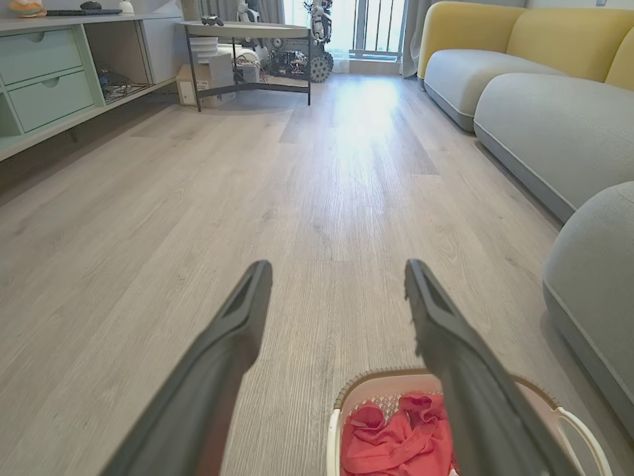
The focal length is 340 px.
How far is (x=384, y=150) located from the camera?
1.599m

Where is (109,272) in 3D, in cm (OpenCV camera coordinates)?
(-51.9, 8.6, 87.7)

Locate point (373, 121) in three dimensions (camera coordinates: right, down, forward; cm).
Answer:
(33.9, -71.0, 199.5)

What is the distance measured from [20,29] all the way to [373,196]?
4.132 ft

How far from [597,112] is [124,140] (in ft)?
6.380

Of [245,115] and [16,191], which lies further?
[245,115]

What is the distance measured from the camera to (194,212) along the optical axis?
111.5cm

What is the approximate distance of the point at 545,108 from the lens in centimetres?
108.2

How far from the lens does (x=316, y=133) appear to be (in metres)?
1.800

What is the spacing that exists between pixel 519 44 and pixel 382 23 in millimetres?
1614

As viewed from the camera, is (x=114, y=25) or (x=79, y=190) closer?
(x=79, y=190)

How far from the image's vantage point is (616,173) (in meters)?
0.749

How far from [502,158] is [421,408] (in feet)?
4.088

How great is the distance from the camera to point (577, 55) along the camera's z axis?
63.58 inches

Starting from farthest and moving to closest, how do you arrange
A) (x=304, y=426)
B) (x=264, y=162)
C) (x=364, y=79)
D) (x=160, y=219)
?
(x=364, y=79) > (x=264, y=162) > (x=160, y=219) > (x=304, y=426)

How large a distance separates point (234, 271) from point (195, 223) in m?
0.276

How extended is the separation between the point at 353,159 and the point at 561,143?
0.803 metres

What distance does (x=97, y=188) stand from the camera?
1257 millimetres

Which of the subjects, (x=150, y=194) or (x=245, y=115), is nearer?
(x=150, y=194)

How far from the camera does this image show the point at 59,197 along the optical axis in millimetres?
1207

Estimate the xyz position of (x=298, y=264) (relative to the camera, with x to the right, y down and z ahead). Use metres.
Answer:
(-0.049, 0.069, 0.895)

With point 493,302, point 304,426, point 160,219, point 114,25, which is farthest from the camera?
point 114,25

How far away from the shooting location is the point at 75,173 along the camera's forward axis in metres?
1.365
